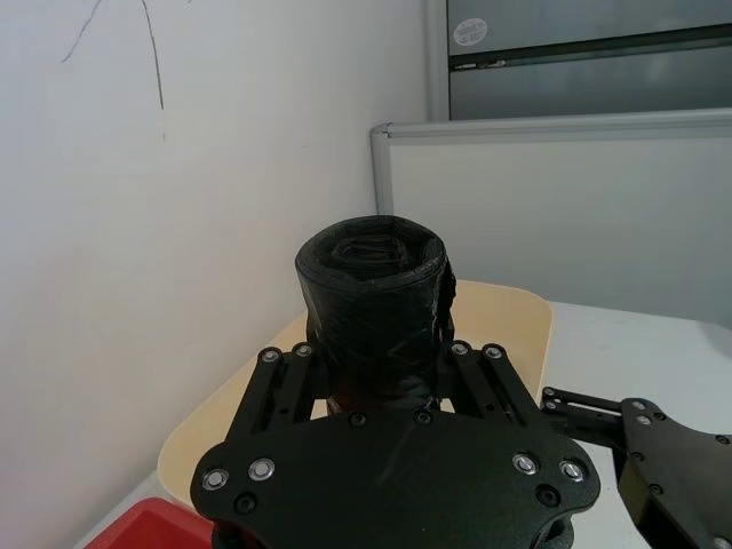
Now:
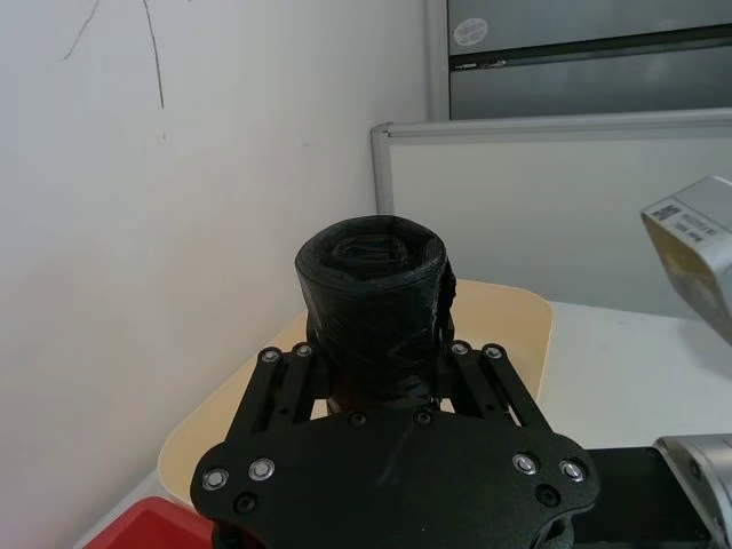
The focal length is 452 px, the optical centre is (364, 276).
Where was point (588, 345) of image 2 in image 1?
[588, 346]
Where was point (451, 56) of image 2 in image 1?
[450, 56]
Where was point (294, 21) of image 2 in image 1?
[294, 22]
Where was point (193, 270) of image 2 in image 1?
[193, 271]
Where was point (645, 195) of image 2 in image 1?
[648, 196]
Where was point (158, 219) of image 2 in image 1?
[158, 219]
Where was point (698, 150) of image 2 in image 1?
[698, 150]
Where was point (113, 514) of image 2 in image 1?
[113, 514]
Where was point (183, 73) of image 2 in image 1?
[182, 74]
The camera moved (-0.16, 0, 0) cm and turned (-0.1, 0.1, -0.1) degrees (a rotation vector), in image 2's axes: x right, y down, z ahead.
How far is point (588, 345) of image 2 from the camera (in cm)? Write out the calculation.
Same point in image 1: (588, 346)
Lens distortion: small
With the camera's turn undone = (588, 346) rotated by (0.1, -0.1, 0.1) degrees = (587, 346)
Disparity in x = 587 − 588 = -1 px, too small to triangulate
Estimated depth ≈ 59.0 cm
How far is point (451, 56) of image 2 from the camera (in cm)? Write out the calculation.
Same point in image 1: (450, 56)
Lens distortion: small
With the camera's turn undone = (450, 56) rotated by (0.1, -0.1, 0.1) degrees = (450, 55)
Disparity in x = 450 − 451 = -1 px, too small to triangulate
Estimated depth ≈ 89.4 cm
